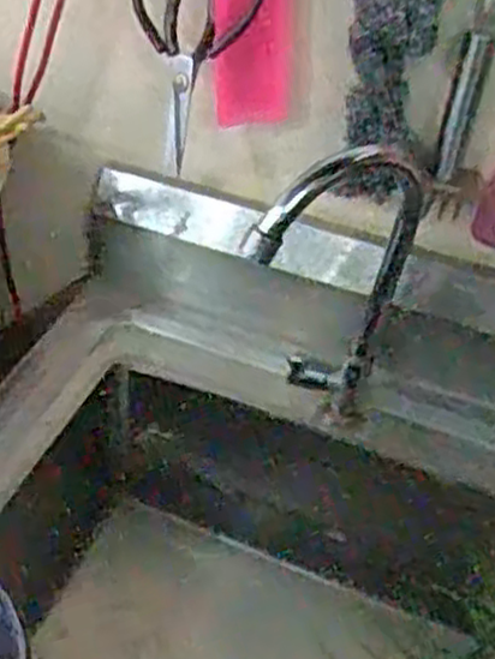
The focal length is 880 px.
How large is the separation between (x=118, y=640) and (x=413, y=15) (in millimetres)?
615

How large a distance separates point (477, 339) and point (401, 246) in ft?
0.384

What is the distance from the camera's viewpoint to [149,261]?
873 millimetres

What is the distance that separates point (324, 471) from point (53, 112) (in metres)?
0.443

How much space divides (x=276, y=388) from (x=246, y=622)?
0.772 feet

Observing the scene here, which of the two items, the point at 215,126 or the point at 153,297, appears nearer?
the point at 215,126

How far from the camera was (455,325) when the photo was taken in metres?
0.798

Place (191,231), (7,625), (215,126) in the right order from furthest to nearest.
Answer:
(191,231) > (215,126) > (7,625)

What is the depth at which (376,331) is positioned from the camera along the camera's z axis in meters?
0.793

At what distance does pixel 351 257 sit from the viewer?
825mm

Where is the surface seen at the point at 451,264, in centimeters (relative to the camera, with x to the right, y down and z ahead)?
(16.8, -5.3, 76.4)

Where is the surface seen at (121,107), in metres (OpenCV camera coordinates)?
(-0.127, -0.222, 0.887)

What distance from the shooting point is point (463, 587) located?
0.827 m

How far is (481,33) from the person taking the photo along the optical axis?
66.5 cm

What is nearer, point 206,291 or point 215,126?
point 215,126

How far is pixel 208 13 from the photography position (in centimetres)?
68.9

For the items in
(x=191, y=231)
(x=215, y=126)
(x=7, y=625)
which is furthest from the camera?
(x=191, y=231)

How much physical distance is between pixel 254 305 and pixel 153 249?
115mm

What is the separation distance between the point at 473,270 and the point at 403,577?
294mm

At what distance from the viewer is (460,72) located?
0.685 meters

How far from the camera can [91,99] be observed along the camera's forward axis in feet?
2.865

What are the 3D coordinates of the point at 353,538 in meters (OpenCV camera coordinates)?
(0.100, 0.199, 0.845)
